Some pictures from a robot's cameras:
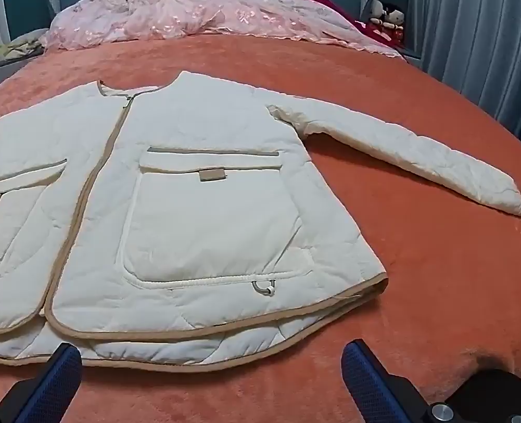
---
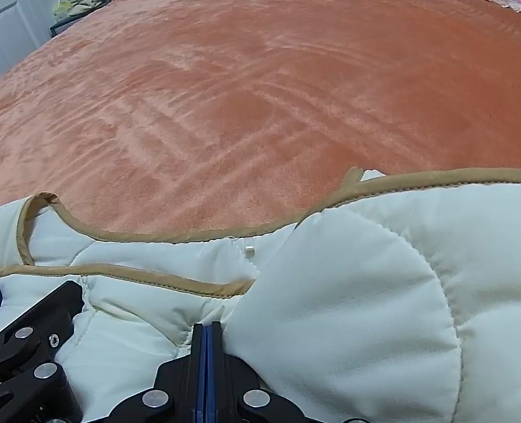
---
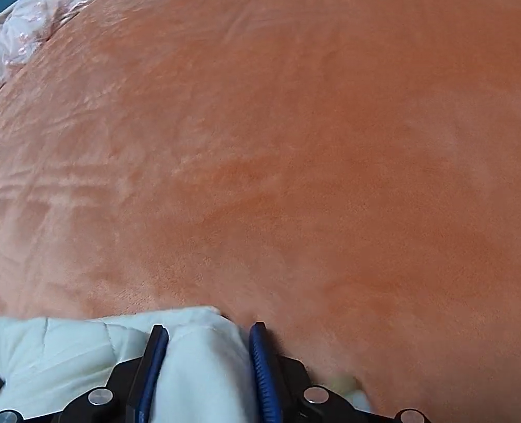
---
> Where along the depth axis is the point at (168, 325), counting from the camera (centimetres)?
12.2 centimeters.
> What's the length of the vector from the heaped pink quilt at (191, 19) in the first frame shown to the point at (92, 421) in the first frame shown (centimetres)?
149.2 centimeters.
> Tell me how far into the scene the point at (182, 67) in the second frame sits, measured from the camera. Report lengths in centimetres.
27.8 centimeters.
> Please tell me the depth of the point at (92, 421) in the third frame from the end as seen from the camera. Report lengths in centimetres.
15.9 centimeters.
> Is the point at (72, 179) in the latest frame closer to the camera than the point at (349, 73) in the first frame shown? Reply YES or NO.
YES.
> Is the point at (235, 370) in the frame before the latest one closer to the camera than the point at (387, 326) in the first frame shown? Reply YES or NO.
YES.
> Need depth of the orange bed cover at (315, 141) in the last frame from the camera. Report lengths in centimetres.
15.2 centimeters.
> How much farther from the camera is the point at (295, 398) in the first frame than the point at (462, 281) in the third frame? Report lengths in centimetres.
9.7 centimeters.
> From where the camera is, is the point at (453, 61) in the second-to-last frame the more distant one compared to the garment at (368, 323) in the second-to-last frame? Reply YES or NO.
YES.
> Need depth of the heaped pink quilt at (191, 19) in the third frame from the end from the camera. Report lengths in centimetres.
124.2 centimeters.
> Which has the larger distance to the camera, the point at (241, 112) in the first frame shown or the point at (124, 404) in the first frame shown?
The point at (241, 112) in the first frame shown.
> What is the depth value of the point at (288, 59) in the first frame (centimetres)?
95.6 centimeters.
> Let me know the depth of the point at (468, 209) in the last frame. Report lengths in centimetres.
10.8 centimeters.
